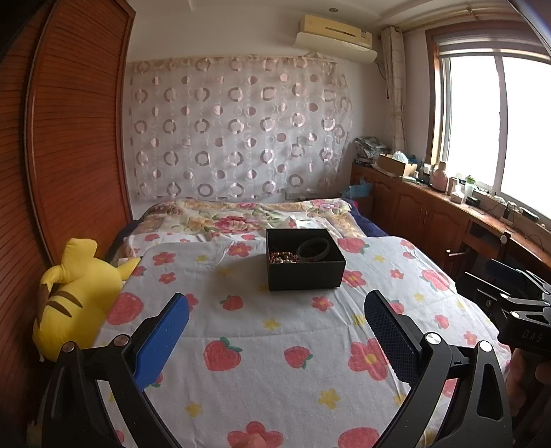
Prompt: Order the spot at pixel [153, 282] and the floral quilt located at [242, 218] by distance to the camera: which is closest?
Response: the spot at pixel [153, 282]

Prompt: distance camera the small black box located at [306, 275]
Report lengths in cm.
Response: 34 centimetres

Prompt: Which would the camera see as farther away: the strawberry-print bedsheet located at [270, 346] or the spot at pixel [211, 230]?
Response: the spot at pixel [211, 230]

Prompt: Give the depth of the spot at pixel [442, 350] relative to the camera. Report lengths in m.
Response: 0.05 metres

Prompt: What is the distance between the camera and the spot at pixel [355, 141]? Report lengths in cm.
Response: 217 centimetres

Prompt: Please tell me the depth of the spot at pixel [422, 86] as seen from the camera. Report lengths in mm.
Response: 1453 millimetres

